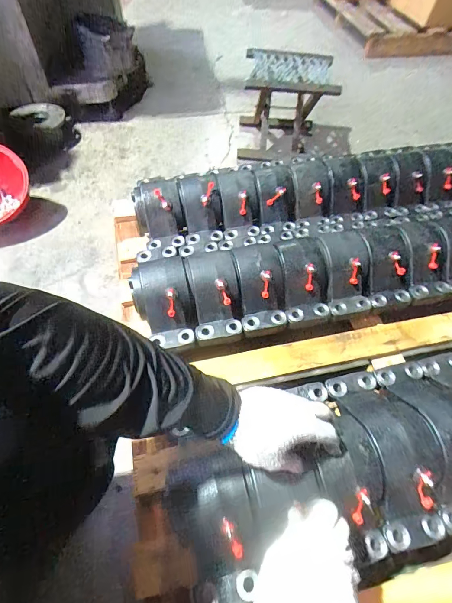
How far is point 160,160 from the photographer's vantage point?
1238mm

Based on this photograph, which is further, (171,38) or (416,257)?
(171,38)

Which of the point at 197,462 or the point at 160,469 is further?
the point at 160,469

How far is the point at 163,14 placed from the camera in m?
1.589

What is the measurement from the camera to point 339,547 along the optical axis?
0.343 m

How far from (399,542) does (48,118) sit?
1495 mm

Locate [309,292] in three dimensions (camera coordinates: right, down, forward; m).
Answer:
(0.152, -0.016, 0.616)

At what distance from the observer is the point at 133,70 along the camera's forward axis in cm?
119.4

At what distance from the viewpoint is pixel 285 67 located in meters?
0.960

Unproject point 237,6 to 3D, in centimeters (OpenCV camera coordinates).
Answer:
(5.7, -141.8, 163.5)

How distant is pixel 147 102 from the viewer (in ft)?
4.264

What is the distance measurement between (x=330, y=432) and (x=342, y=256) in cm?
34.6

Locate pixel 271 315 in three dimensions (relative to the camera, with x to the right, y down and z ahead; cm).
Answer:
(8.1, 2.4, 60.7)

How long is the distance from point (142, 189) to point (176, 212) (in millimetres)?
89

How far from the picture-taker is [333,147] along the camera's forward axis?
114.9cm

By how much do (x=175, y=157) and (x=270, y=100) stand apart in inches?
16.27

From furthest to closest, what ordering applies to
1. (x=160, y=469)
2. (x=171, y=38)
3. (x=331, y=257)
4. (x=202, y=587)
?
(x=171, y=38), (x=331, y=257), (x=160, y=469), (x=202, y=587)

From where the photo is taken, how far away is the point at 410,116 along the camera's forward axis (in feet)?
4.191

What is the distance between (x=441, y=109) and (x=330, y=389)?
1.288 m

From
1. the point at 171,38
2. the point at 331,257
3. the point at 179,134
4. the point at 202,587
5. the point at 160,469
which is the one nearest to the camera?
the point at 202,587

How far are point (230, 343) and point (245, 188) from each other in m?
0.341

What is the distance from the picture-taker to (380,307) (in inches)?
25.20
